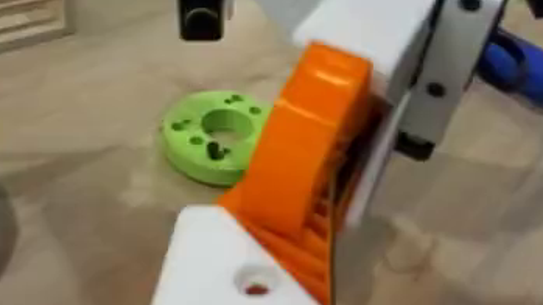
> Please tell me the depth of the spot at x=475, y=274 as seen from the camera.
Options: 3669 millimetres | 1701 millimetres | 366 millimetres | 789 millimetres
366 millimetres
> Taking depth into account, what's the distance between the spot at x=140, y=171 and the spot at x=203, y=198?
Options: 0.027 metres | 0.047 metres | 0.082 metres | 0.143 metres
0.047 metres
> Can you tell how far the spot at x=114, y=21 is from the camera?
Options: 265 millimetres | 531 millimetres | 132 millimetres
531 millimetres
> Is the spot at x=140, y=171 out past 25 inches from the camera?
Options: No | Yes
No
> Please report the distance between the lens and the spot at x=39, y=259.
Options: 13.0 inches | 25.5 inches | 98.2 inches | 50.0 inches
13.0 inches
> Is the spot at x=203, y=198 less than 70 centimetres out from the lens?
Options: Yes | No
Yes
